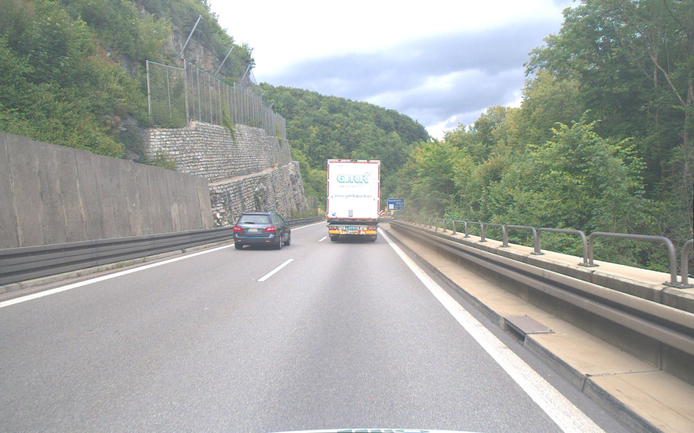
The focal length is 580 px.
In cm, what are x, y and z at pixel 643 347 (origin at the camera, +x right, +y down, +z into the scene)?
(277, 122, 556)

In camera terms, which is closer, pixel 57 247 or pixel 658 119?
pixel 57 247

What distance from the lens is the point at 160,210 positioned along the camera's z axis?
69.9 feet

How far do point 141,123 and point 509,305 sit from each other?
23.2 m

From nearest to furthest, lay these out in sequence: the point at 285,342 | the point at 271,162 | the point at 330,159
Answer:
the point at 285,342
the point at 330,159
the point at 271,162

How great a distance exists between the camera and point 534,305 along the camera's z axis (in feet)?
28.7

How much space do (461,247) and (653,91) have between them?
23527 mm

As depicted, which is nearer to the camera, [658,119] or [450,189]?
[658,119]

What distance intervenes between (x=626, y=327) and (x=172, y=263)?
1349cm

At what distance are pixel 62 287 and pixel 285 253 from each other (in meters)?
10.4

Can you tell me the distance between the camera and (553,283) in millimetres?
7705

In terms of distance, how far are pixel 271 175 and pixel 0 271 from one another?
133 feet

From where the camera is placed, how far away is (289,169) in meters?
73.6

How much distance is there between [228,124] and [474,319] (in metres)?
34.4

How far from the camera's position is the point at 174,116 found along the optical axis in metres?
30.5

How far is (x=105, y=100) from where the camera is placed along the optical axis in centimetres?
2535

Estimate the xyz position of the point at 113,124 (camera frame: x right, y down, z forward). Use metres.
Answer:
(-10.35, -3.64, 25.22)

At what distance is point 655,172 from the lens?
119ft

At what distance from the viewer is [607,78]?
35.1 m

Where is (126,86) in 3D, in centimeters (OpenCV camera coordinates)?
(-1068, -570, 2759)

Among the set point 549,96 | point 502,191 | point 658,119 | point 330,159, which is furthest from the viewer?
point 549,96

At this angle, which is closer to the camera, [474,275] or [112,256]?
[474,275]

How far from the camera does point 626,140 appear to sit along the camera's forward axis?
108 ft
